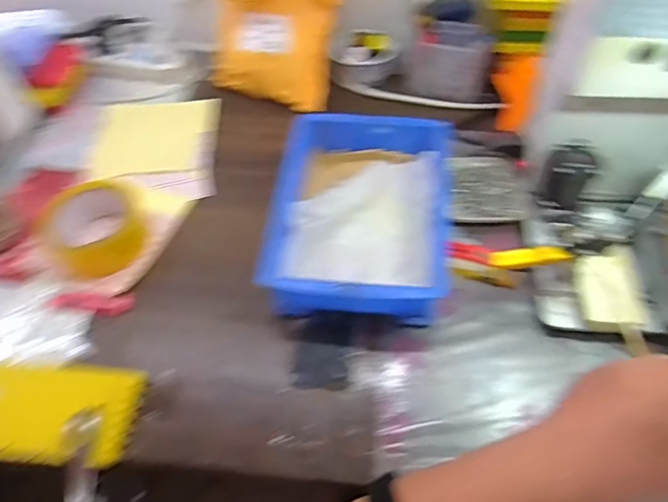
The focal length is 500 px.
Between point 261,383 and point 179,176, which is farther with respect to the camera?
point 179,176

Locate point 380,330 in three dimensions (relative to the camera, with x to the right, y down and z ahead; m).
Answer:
(0.049, 0.081, 0.519)

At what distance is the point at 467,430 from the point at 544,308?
0.14 metres

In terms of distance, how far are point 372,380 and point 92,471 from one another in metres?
0.26

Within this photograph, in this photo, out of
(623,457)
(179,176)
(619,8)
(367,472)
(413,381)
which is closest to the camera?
(623,457)

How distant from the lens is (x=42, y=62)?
2.289 feet

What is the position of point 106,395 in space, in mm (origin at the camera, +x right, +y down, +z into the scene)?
(-216, 136, 500)

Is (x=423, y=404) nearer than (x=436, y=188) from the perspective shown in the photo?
Yes

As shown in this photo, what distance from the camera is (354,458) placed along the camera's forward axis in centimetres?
45.6

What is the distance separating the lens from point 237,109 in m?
0.71

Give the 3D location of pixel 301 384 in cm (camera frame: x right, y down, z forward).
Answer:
(-3.0, 12.8, 49.5)

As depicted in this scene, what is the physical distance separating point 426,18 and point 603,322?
1.376ft

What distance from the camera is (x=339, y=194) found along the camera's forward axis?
603 mm

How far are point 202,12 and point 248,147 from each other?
250 millimetres

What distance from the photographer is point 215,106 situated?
71.6 cm

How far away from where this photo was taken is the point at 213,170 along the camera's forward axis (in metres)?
0.66

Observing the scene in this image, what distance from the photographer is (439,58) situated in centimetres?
65.1

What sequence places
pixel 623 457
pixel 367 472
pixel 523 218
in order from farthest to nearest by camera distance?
pixel 523 218, pixel 367 472, pixel 623 457

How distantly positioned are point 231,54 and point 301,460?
533 mm

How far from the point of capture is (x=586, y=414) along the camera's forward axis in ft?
0.96

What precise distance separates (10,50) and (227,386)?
52.5 cm

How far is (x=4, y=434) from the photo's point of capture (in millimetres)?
483

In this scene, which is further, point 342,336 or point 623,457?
point 342,336
